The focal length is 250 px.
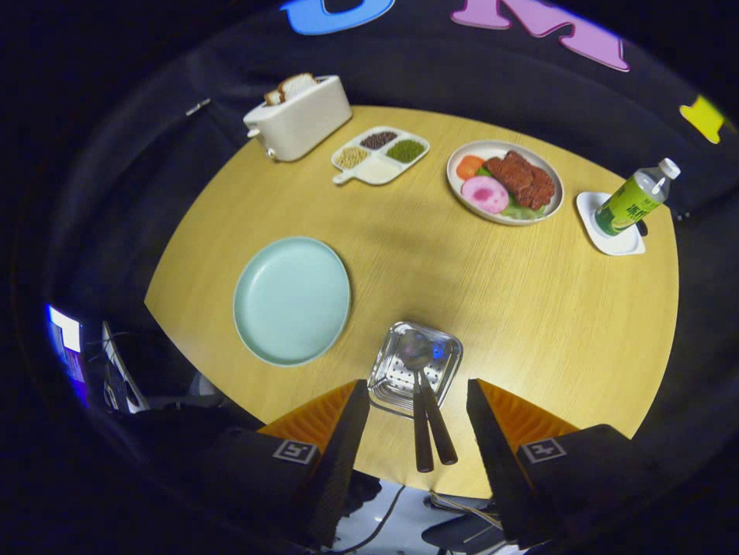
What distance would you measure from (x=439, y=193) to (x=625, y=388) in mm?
483

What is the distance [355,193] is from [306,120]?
0.240 metres

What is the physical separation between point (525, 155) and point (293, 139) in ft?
1.495

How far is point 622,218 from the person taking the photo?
8.21 inches

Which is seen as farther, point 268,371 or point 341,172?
point 341,172

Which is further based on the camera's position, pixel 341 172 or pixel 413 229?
pixel 341 172

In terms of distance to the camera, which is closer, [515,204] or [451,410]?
[451,410]

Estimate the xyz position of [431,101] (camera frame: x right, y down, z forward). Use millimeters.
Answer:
(120, -500, 467)

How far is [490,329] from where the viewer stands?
29.6cm

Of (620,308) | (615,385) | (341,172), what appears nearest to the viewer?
(615,385)

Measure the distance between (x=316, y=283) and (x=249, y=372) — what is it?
21.0cm

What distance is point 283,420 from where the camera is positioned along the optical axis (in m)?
0.095

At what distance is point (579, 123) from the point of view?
0.300m

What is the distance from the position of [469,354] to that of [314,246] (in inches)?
11.17

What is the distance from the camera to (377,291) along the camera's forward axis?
0.354 m

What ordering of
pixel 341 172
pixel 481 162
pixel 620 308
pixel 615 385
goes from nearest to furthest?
pixel 615 385
pixel 620 308
pixel 481 162
pixel 341 172

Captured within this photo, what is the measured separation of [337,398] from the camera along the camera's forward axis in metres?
0.121

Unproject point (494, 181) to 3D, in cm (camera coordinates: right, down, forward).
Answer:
(19.5, -18.5, 35.2)

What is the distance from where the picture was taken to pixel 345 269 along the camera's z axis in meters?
0.378

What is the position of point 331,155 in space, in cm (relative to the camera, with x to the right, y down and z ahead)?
(-9.5, -29.5, 48.4)

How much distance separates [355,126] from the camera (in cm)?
51.1

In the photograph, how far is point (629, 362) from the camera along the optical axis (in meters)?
0.207

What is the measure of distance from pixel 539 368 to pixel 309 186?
52.4cm
